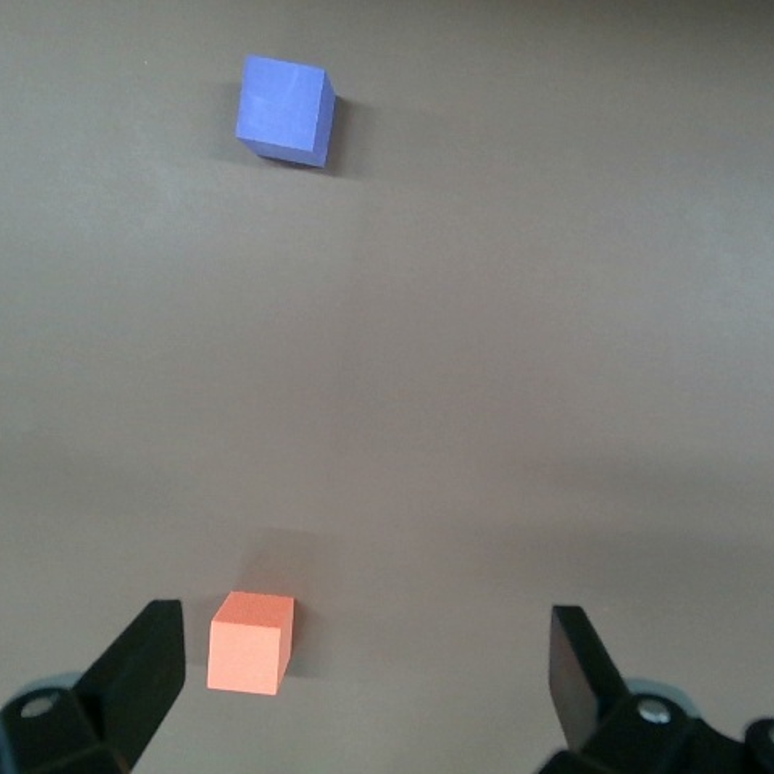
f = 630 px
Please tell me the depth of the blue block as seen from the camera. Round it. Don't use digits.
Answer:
forty-six centimetres
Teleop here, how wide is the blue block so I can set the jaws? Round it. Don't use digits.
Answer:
seven centimetres
